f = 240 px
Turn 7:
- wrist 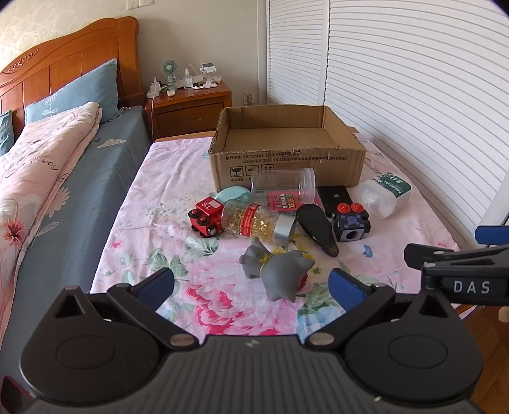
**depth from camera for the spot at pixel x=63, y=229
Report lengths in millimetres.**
about 458 mm

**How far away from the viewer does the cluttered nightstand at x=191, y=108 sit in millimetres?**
about 1151 mm

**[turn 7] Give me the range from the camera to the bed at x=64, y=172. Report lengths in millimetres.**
about 639 mm

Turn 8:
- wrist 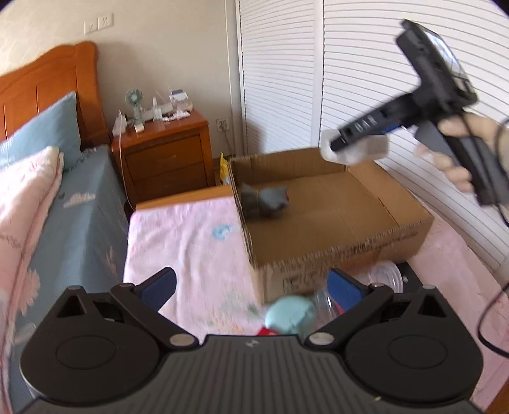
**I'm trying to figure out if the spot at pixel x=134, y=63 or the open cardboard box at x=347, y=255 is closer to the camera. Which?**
the open cardboard box at x=347, y=255

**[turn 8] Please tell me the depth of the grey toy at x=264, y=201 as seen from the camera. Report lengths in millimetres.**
about 339 mm

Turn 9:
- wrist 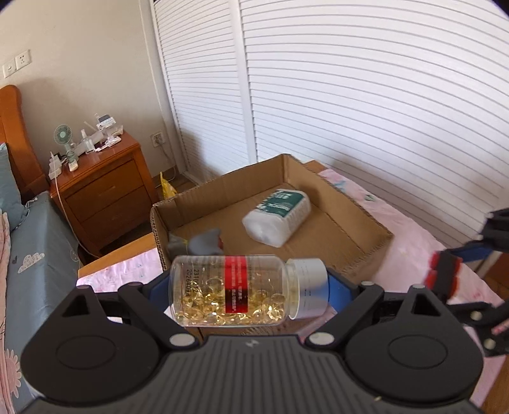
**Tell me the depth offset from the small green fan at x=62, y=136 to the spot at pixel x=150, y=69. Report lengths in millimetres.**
about 288 mm

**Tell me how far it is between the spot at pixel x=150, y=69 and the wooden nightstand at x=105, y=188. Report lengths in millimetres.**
about 755 mm

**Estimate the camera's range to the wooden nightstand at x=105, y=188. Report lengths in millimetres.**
about 913 mm

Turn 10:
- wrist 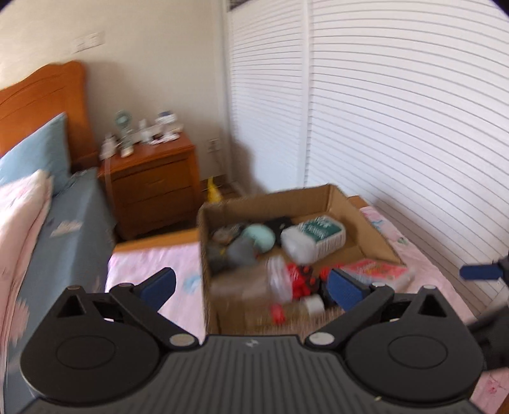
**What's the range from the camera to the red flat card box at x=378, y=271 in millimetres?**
about 254 mm

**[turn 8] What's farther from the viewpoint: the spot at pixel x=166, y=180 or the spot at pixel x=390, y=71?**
the spot at pixel x=166, y=180

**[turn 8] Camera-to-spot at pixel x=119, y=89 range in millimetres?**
about 1050 mm

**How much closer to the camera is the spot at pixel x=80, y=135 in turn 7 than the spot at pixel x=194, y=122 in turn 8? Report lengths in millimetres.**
252 mm

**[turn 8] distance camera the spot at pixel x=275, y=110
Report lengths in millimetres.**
about 1096 mm

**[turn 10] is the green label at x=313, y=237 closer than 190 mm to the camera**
no

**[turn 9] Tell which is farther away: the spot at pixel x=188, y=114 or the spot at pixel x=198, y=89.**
the spot at pixel x=188, y=114

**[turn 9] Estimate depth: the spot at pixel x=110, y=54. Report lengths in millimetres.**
about 897 mm

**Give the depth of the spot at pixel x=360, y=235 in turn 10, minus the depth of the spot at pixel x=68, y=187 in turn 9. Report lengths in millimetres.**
-417 mm

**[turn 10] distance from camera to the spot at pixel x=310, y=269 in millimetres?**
about 304 mm

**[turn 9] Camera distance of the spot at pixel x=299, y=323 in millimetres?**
about 236 mm

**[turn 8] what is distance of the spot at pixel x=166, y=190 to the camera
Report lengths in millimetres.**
about 1170 mm

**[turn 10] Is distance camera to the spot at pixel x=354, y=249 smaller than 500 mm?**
yes

